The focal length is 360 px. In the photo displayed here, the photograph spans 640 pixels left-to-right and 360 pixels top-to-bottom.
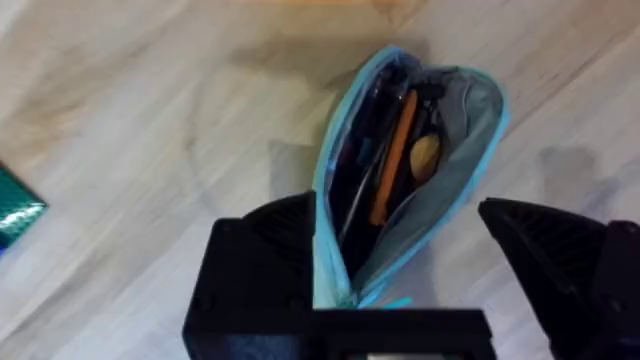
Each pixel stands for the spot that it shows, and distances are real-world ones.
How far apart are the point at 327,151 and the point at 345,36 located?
132 millimetres

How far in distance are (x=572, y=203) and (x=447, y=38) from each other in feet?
0.635

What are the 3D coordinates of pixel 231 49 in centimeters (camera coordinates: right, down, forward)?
(-7.6, -12.0, 32.4)

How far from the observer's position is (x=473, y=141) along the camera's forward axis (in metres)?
0.260

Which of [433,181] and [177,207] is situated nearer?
[433,181]

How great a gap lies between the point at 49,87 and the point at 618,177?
1.737ft

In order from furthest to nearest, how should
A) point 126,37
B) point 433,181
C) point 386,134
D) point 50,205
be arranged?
point 50,205 > point 126,37 > point 386,134 > point 433,181

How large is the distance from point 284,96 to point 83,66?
0.599 feet

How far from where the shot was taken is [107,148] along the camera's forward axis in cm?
33.9

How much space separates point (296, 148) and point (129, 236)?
183 mm

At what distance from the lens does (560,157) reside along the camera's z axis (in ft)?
1.102

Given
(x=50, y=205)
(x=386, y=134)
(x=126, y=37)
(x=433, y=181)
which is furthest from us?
(x=50, y=205)

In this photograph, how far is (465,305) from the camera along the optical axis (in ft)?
1.170

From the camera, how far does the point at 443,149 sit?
1.017 ft

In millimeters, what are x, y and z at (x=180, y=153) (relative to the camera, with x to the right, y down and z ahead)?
(-127, -28, 339)

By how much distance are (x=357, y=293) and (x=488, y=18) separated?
26.0cm

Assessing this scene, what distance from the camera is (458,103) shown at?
11.26 inches

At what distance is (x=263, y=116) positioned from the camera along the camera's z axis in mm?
334

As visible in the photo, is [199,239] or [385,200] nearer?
[385,200]

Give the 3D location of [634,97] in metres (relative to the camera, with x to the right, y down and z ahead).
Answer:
(0.285, -0.078, 0.327)

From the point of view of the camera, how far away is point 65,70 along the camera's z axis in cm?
32.8

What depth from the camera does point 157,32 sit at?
0.322 meters
